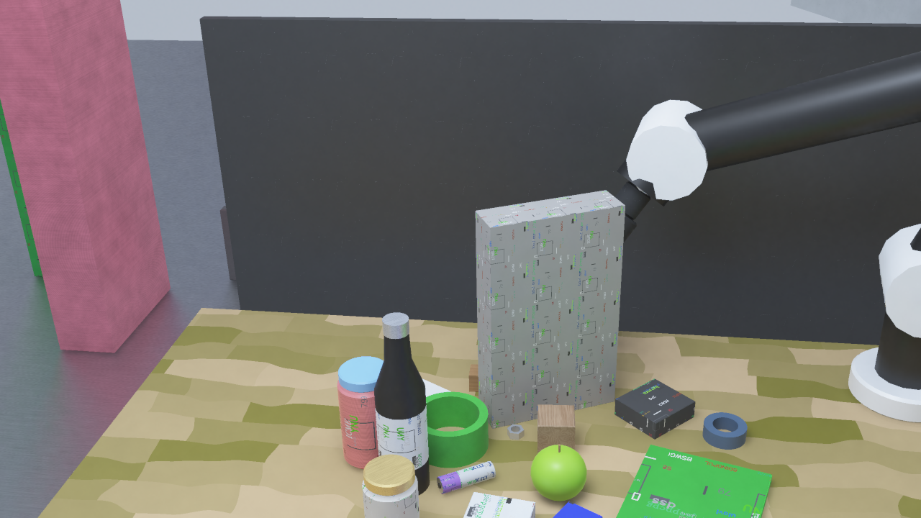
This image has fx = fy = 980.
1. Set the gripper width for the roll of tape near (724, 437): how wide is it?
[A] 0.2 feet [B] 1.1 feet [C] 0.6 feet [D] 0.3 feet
[A]
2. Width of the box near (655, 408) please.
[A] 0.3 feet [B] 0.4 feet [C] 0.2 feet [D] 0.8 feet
[A]
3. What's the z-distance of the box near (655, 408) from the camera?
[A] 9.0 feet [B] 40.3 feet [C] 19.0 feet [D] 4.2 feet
[D]
